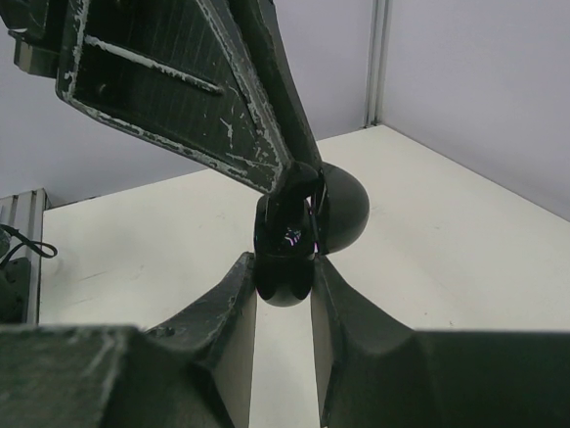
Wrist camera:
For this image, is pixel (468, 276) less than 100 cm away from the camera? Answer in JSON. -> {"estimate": true}
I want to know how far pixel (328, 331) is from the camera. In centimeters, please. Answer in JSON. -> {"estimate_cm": 9.2}
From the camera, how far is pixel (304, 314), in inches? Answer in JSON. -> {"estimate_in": 17.0}
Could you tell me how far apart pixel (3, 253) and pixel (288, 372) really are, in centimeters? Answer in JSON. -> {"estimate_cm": 32.8}
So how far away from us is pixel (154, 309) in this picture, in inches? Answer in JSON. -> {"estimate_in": 17.6}
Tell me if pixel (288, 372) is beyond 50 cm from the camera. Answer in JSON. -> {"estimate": false}
